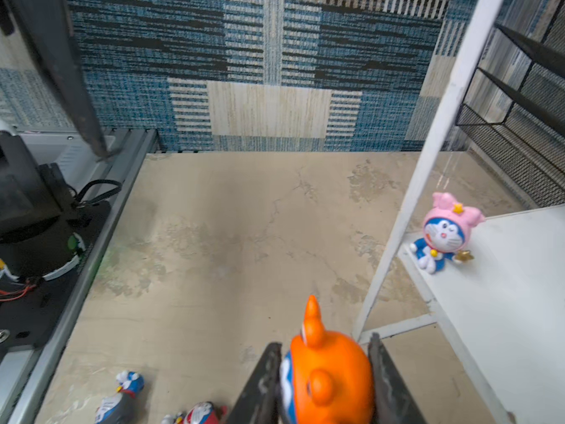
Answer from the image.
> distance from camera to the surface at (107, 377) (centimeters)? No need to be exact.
approx. 30 cm
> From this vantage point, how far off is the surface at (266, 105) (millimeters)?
approx. 609 mm
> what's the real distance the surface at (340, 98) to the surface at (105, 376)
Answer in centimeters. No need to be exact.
approx. 57 cm
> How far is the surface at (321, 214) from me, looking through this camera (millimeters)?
approx. 463 mm
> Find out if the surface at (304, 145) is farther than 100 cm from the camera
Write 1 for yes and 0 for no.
0
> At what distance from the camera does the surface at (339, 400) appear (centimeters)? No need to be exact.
approx. 7 cm
